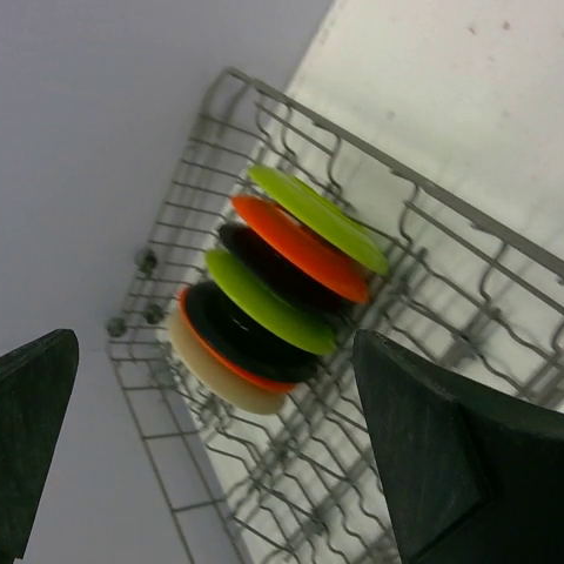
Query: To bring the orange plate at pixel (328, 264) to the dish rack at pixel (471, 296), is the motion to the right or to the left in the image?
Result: Right.
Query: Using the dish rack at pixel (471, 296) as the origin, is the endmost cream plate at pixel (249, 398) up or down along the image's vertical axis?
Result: Down.
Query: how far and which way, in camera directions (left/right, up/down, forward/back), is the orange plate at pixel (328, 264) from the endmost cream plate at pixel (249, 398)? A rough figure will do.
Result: Right 0.06 m; up 0.12 m; back 0.07 m.
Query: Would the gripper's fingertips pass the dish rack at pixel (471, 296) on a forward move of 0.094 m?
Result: No.
